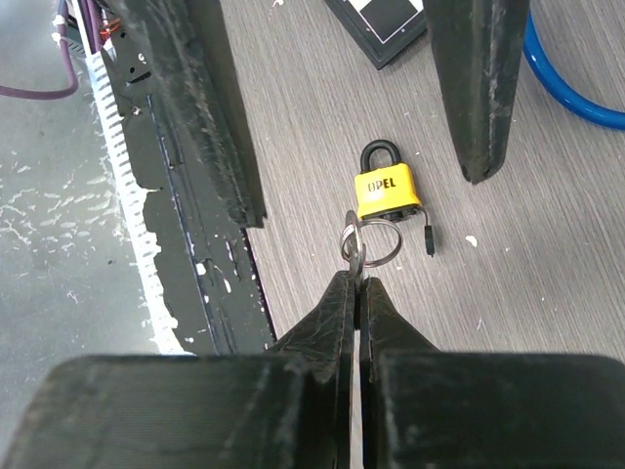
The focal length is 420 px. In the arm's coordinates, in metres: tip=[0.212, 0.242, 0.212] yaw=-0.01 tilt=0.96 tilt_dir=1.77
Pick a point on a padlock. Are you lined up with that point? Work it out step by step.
Padlock: pixel (387, 192)
Going straight down, the gripper lands at: (434, 269)
Offset right in the picture ≈ -0.033 m
Offset up in the picture ≈ 0.060 m
Picture right, in the arm's axes = (cos(yaw), sin(yaw)) = (cos(-0.01), sin(-0.01)) = (1.000, -0.010)
Picture up, in the arm's axes = (-sin(yaw), cos(yaw)) = (0.010, 1.000)
Move = offset right * picture right + offset up * picture up = -0.033 * (1.000, -0.010) + 0.060 * (0.010, 1.000) = (-0.032, 0.060) m
New position = tip + move = (0.212, 0.242) + (-0.032, 0.060) = (0.180, 0.302) m
Length of the move = sqrt((-0.032)^2 + 0.060^2) = 0.068 m
Lined up (within 0.02 m)? 0.068 >= 0.02, so no
